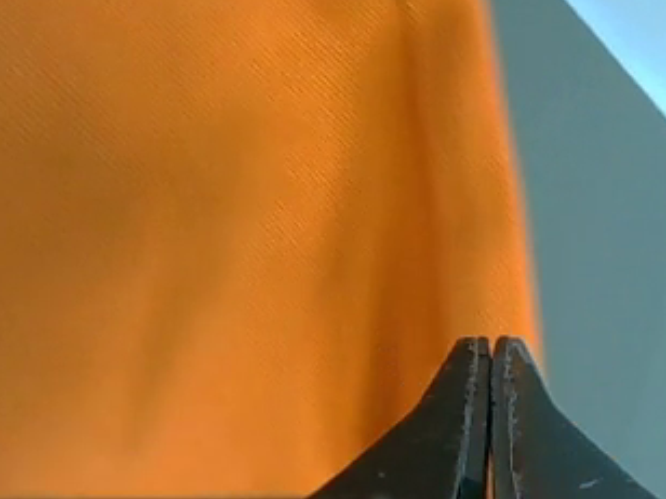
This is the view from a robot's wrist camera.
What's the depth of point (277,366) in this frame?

approx. 20.6 centimetres

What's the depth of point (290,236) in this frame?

approx. 20.7 centimetres

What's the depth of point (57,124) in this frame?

approx. 17.8 centimetres

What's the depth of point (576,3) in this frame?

approx. 26.8 centimetres

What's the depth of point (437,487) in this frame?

approx. 8.3 centimetres

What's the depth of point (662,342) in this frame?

approx. 30.1 centimetres

